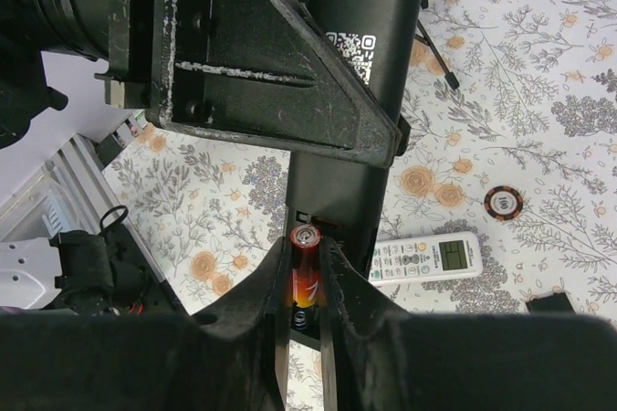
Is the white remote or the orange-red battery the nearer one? orange-red battery
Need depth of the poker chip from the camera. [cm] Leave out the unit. 44
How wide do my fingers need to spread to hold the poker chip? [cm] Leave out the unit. 4
